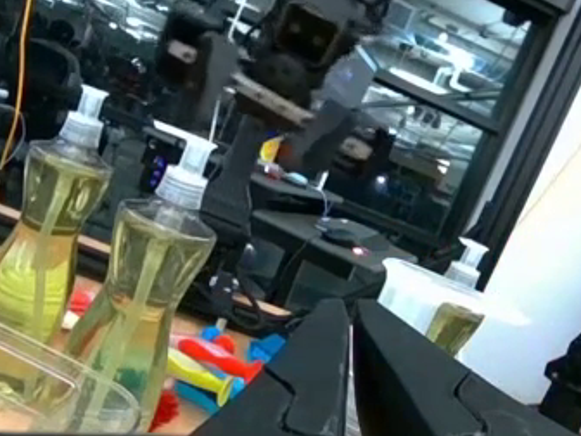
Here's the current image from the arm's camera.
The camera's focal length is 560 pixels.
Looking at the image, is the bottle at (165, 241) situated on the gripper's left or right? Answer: Left, as far as I can tell.
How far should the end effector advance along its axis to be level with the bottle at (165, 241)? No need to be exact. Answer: 26 cm along the approach axis.
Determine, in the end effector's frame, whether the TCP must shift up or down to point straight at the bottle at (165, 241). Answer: Go down.
